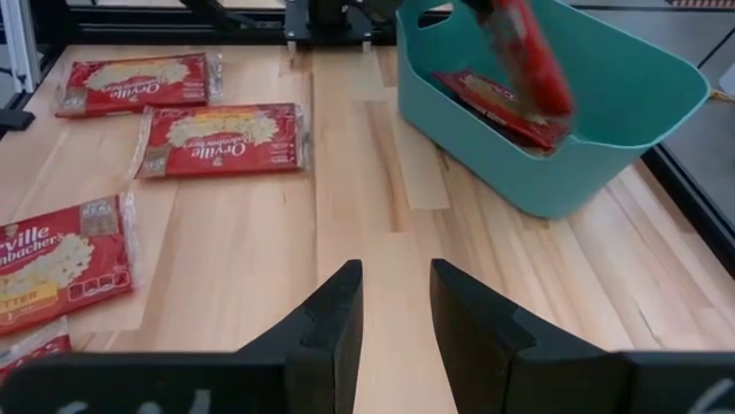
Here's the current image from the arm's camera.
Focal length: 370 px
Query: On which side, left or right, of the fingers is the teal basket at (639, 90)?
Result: right
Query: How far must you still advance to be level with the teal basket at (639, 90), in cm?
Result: around 29.9 centimeters
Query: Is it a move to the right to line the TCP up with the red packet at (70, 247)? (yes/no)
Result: no
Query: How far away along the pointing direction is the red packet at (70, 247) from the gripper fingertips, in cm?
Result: around 18.0 centimeters
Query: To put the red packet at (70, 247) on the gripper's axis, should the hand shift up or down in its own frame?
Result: down
